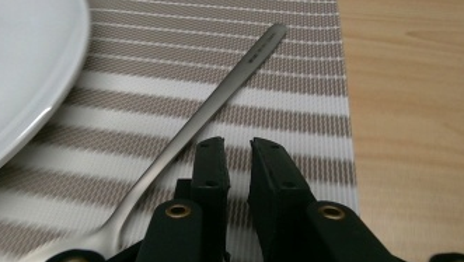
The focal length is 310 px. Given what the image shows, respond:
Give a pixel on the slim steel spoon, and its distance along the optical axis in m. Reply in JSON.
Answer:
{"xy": [195, 123], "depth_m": 0.132}

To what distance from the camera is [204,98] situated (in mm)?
143

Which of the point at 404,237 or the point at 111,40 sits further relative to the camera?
the point at 111,40

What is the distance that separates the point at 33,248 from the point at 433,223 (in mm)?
144

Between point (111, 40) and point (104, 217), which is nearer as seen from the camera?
point (104, 217)

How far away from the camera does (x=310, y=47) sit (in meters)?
0.166

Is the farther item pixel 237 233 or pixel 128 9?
pixel 128 9

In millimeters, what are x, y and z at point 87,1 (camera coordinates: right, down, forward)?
(-90, -81, 186)

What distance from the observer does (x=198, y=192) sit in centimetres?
7.1

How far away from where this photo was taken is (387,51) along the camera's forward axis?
0.547 ft

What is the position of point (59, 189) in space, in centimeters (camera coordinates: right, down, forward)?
(-6.8, 2.3, 11.4)

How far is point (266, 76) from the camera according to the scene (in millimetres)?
153

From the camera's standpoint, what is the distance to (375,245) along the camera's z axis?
5.9 centimetres

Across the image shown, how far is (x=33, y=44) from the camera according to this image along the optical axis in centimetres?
15.4

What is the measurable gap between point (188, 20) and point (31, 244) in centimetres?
13.7

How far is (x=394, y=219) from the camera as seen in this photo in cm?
11.4

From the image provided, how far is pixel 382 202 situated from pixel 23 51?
0.594ft

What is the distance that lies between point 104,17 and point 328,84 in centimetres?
13.2
